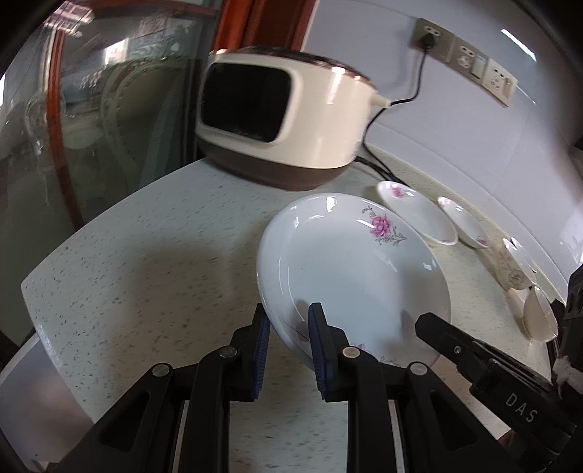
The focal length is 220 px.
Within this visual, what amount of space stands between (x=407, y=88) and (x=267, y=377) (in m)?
0.539

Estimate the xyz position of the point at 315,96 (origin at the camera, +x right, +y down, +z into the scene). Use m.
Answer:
(0.026, -0.147, 0.178)

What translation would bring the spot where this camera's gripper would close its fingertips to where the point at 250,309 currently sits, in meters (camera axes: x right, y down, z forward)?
(-0.026, 0.007, 0.020)

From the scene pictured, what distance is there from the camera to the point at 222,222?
0.679 ft

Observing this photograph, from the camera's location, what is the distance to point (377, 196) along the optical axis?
1.117ft

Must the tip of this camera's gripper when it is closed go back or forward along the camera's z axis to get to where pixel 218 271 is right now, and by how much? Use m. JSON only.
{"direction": "forward", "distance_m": 0.036}

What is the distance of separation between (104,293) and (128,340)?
0.045 meters

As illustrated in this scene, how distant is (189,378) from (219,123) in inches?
9.41

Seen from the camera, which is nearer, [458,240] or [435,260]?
[435,260]

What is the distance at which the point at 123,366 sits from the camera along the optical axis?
95 millimetres

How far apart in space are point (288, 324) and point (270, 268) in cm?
3.5

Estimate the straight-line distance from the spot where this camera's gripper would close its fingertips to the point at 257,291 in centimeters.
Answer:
4.0

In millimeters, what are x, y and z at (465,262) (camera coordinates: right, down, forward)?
(287, 20, 278)

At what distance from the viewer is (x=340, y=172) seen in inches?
11.28

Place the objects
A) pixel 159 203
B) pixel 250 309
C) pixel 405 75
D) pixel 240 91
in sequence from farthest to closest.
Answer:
pixel 405 75 > pixel 159 203 > pixel 240 91 > pixel 250 309

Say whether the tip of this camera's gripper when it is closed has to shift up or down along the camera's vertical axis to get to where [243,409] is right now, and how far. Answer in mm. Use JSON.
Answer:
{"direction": "down", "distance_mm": 56}

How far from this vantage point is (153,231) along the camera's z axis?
0.580ft

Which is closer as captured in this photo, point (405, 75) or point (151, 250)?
point (151, 250)

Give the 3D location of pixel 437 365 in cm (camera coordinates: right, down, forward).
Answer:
(13.0, 10.1, 14.4)

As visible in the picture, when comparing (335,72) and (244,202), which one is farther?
(244,202)

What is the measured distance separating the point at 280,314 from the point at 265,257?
0.035 meters

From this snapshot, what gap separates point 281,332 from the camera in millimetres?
102

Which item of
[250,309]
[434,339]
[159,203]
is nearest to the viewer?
[434,339]

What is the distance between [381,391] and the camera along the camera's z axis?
5.4cm

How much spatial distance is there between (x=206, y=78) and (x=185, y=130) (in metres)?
0.290

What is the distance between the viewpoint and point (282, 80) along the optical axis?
0.532 ft

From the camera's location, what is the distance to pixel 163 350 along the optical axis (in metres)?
0.112
